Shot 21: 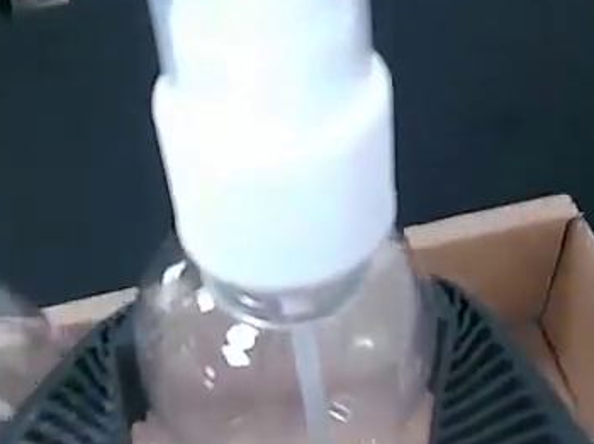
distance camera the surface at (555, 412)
approximately 9.3 cm

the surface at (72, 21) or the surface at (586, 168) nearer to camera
the surface at (586, 168)

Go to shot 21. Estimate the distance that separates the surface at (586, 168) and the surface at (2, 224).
approximately 18.1 cm

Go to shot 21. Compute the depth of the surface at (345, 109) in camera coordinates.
approximately 7.7 cm

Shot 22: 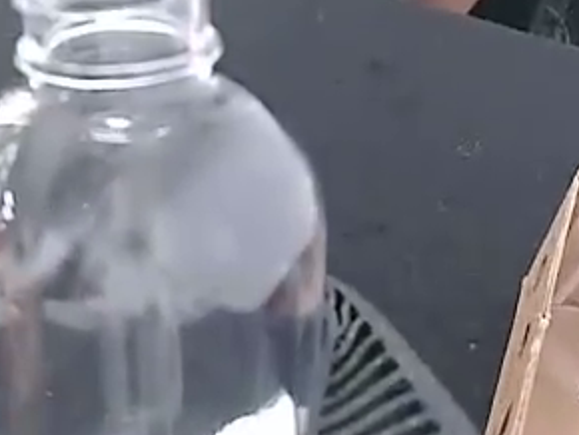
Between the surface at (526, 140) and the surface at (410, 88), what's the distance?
approximately 5.1 cm

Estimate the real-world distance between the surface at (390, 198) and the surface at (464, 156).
approximately 4.2 cm

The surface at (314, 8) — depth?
approximately 42.4 cm

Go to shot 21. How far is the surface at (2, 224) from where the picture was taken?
approximately 24.3 cm

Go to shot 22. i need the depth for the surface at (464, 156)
approximately 36.0 cm

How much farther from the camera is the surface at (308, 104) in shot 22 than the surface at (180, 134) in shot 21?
29.2 cm

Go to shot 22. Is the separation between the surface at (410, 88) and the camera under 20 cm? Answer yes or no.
no

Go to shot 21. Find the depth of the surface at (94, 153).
approximately 25.3 cm

